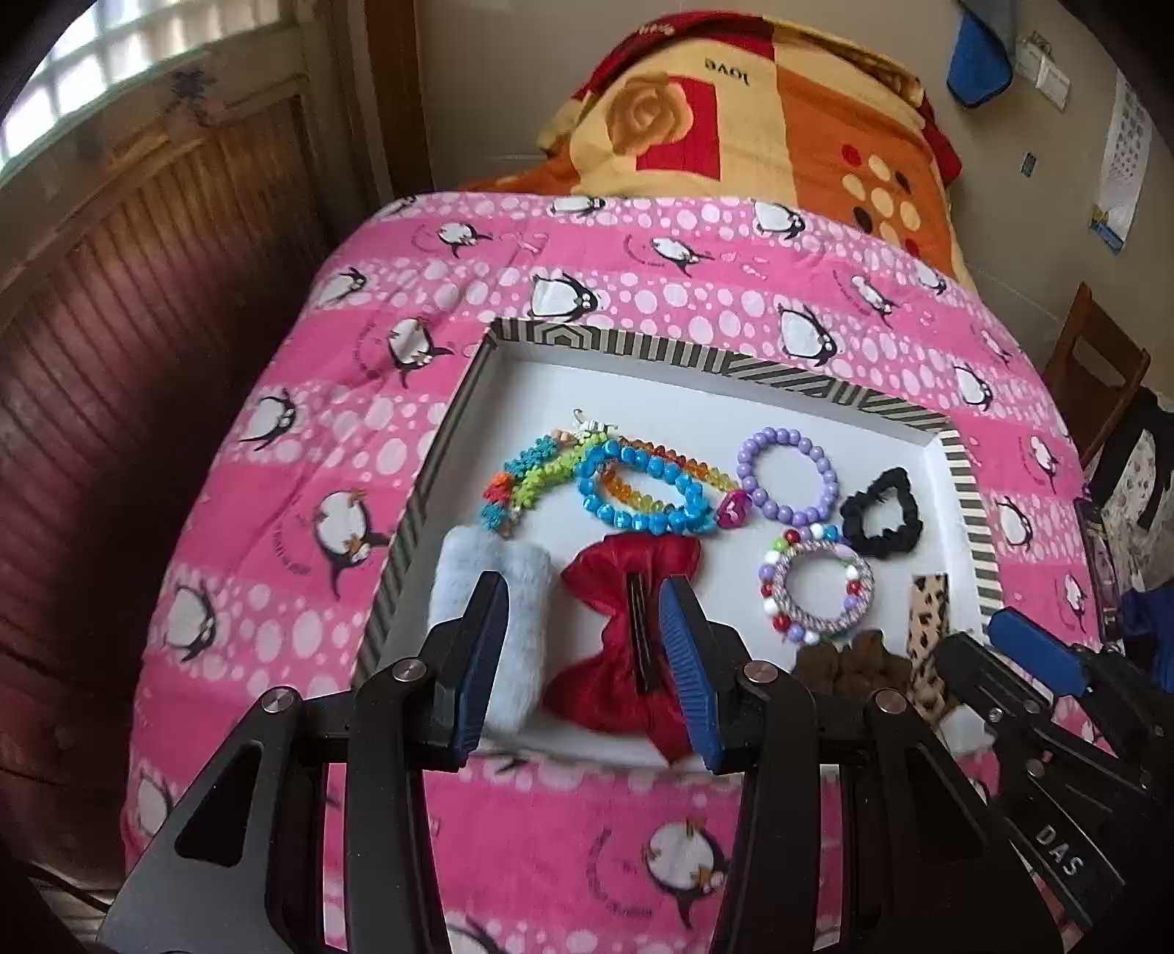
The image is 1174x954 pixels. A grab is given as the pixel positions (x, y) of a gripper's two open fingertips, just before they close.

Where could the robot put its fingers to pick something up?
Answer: [[585, 435], [621, 484]]

